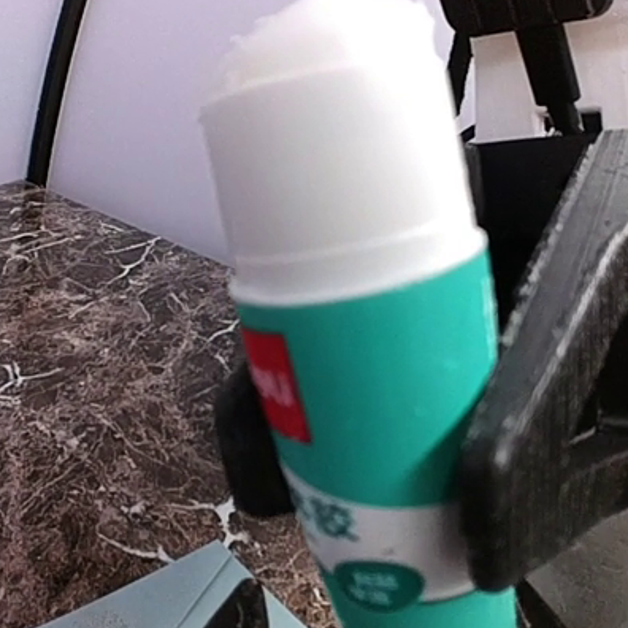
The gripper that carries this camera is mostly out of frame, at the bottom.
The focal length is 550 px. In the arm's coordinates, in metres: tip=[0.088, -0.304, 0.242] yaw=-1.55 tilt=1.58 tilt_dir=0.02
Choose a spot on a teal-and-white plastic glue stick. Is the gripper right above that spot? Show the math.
Teal-and-white plastic glue stick: pixel (362, 286)
Going straight down, the gripper lands at: (381, 600)
Gap right in the image ≈ -0.026 m
Gap up in the image ≈ -0.020 m (as if seen from straight overhead; perspective puts the point's pixel above the landing spot)
Image right, in the arm's axes = (cos(yaw), sin(yaw)) = (cos(-1.55), sin(-1.55)) = (0.021, -1.000)
Image up, in the arm's axes = (-sin(yaw), cos(yaw)) = (1.000, 0.021)
Move = gap right × image right + gap up × image up = -0.026 × (0.021, -1.000) + (-0.020) × (1.000, 0.021) = (-0.021, 0.026) m
New position = tip + move = (0.088, -0.304) + (-0.021, 0.026) = (0.067, -0.278) m
Distance to move = √((-0.021)² + 0.026²) = 0.033 m
Lined up (within 0.02 m)? 0.033 ≥ 0.02, so no
